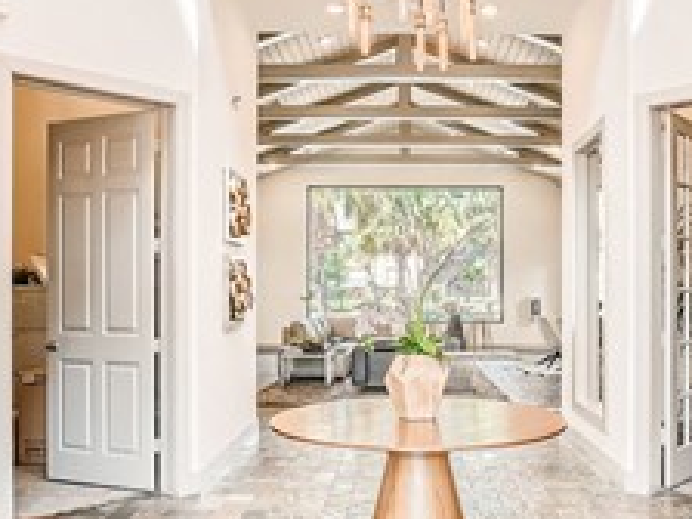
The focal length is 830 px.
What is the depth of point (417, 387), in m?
3.096
